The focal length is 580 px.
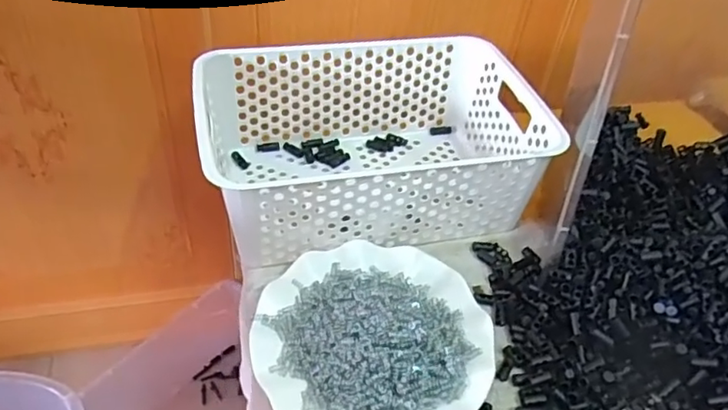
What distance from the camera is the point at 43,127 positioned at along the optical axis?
2.221 ft

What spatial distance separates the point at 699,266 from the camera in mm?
477

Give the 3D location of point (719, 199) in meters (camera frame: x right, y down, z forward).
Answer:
(0.341, -0.006, 0.559)

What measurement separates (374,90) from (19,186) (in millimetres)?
495

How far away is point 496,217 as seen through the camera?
54.5 centimetres

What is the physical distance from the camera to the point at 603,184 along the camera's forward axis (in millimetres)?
527

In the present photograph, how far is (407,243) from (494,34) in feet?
1.140

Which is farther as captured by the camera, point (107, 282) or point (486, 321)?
point (107, 282)

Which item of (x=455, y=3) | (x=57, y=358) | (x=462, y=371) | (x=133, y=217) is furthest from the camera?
(x=57, y=358)

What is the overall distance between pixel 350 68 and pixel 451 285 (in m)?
0.255

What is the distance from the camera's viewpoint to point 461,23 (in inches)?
28.11

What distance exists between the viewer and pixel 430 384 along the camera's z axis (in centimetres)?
41.9

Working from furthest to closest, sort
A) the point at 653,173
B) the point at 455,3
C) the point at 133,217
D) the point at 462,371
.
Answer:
the point at 133,217 → the point at 455,3 → the point at 653,173 → the point at 462,371

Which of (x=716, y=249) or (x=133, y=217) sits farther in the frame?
(x=133, y=217)

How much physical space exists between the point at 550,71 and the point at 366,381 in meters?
0.549

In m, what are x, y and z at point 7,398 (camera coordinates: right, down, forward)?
(-0.428, 0.233, 0.700)

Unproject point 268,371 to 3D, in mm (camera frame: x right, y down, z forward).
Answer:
(-70, 122, 426)

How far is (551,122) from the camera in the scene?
522mm

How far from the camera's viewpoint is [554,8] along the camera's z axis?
73.3cm

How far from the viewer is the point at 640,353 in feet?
1.524

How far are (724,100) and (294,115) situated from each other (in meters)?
0.600

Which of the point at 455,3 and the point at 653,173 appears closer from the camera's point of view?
the point at 653,173

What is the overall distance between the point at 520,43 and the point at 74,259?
0.693m
